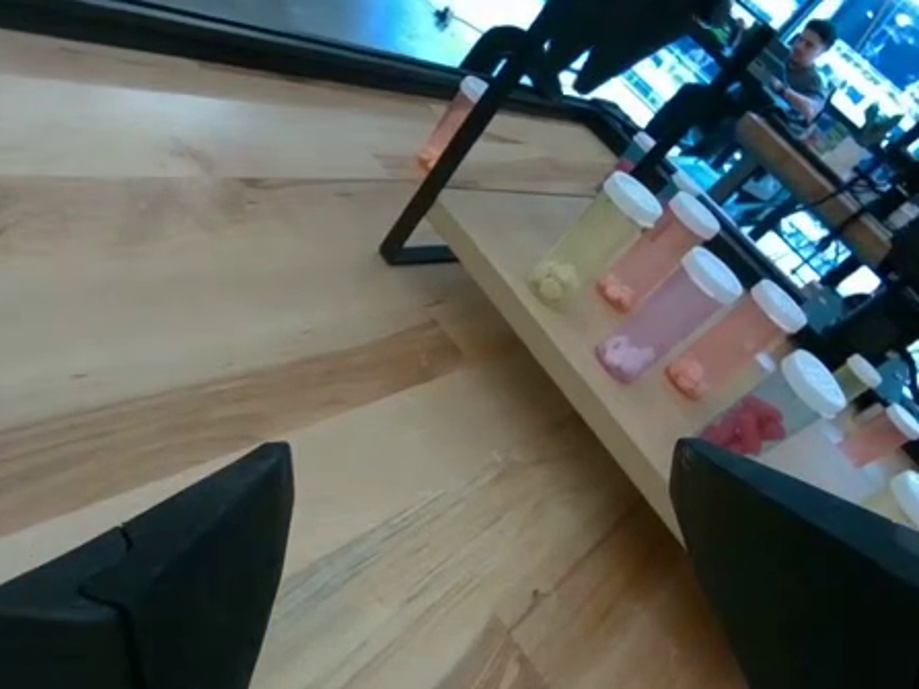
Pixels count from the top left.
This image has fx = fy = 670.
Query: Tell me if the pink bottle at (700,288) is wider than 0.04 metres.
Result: no
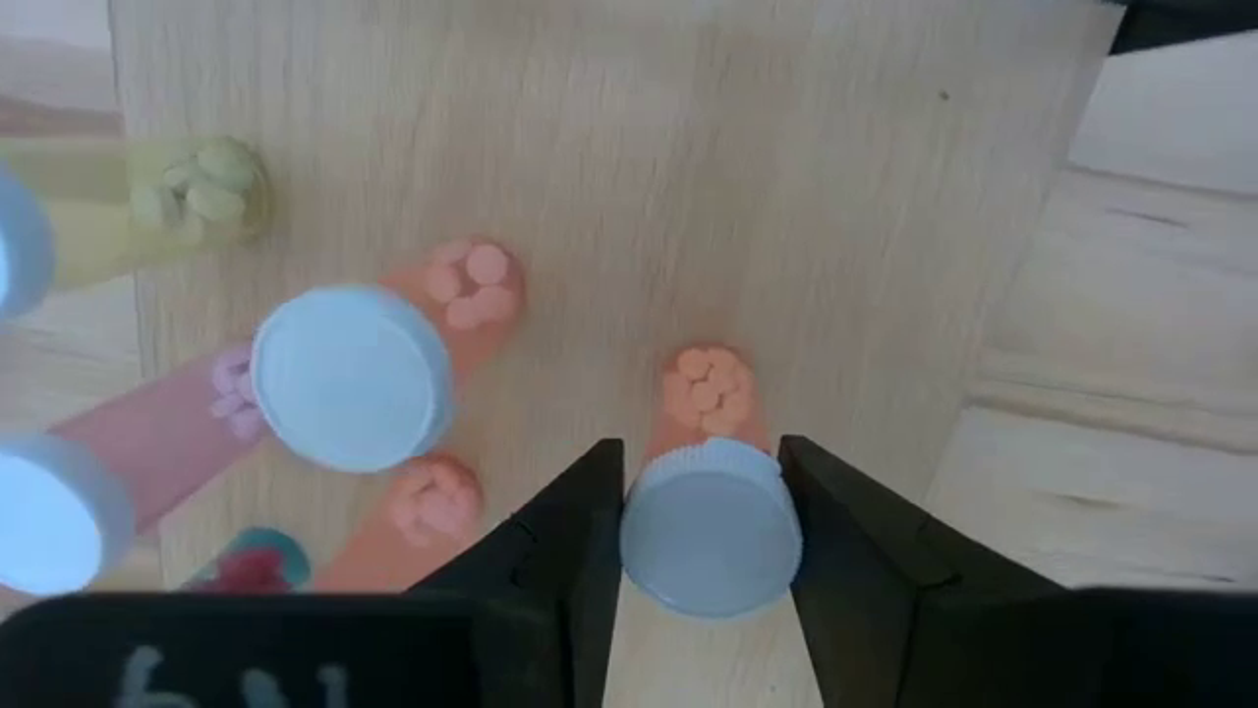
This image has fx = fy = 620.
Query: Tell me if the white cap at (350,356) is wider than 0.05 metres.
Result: no
